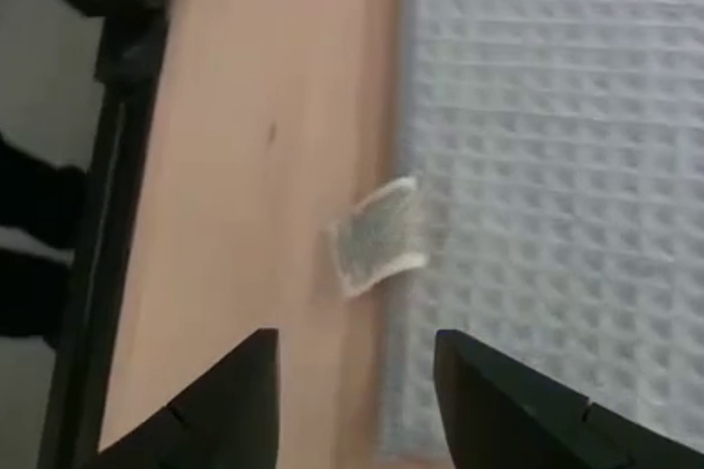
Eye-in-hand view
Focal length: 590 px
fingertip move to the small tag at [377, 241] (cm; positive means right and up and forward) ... (0.5, 0.3, 5.4)
